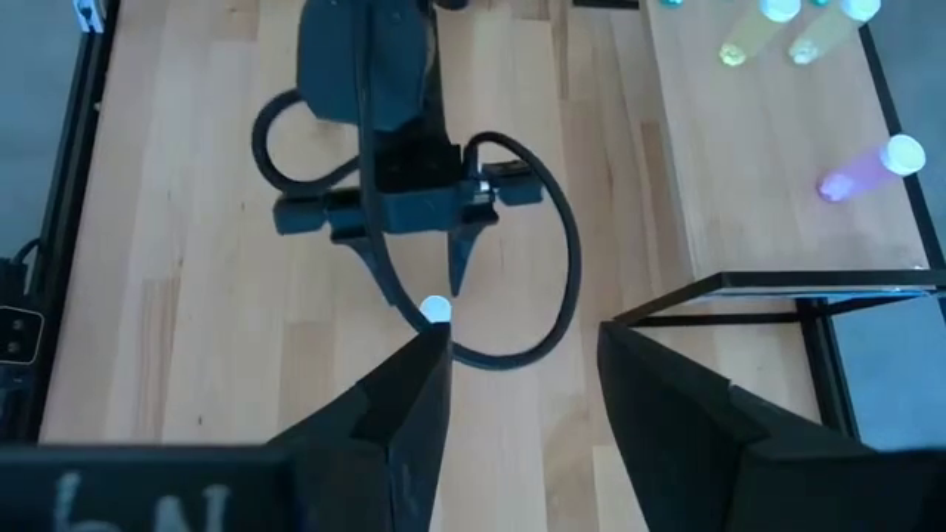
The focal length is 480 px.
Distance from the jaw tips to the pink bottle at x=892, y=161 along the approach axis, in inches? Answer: Close to 8.9in.
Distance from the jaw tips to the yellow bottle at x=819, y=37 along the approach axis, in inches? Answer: Close to 12.8in.
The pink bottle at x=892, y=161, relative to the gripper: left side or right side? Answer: Hmm, right.
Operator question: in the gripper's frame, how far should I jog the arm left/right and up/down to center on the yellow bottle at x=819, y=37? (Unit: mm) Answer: It's 271mm right and 93mm up in the gripper's frame.
